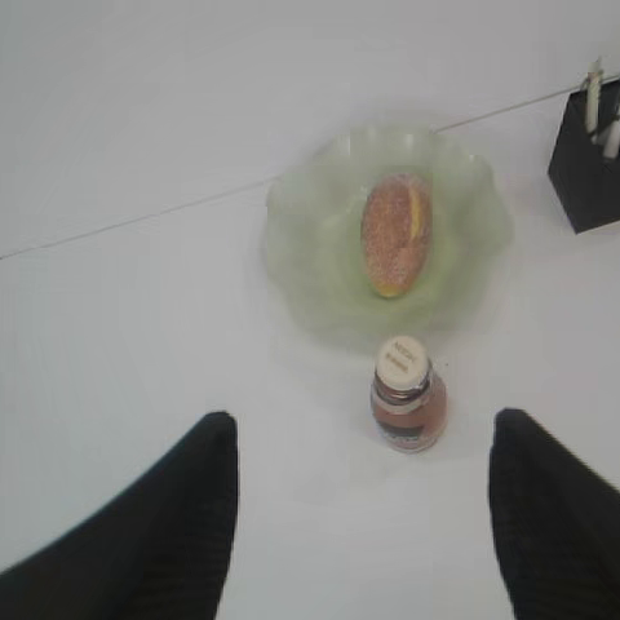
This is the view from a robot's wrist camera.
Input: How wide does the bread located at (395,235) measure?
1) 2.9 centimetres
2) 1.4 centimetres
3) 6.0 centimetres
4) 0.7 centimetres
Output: 3
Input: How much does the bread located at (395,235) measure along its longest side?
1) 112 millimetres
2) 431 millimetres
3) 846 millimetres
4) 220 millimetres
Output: 1
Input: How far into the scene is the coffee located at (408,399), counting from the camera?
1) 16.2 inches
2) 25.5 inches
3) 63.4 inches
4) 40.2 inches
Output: 1
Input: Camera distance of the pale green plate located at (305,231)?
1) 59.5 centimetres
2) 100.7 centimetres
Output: 1
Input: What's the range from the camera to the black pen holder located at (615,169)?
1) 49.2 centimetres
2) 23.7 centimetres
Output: 1
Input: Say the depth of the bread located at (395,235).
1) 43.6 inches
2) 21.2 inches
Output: 2
